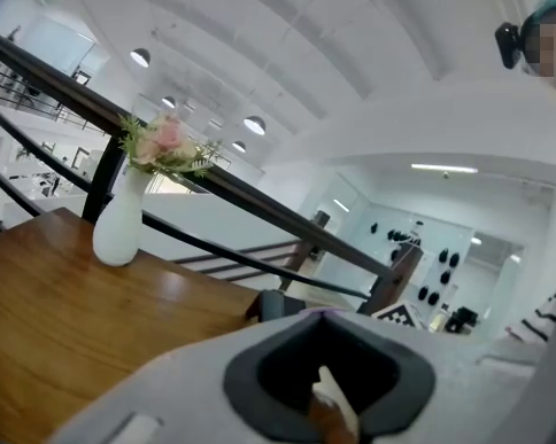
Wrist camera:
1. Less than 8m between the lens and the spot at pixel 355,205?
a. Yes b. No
a.
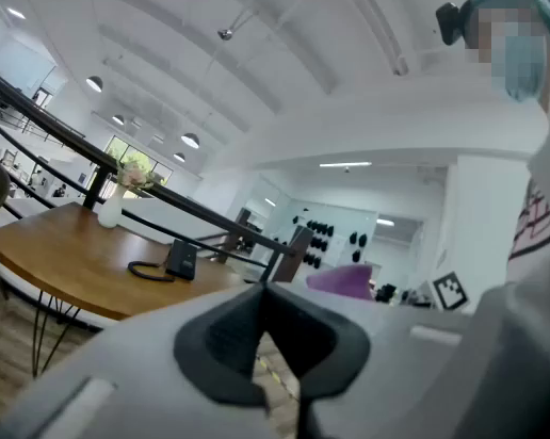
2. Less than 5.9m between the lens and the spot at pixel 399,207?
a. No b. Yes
b.
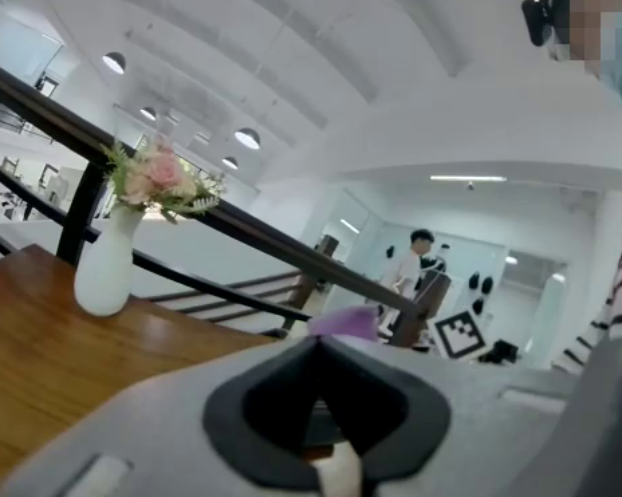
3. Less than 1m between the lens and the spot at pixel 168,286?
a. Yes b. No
b.
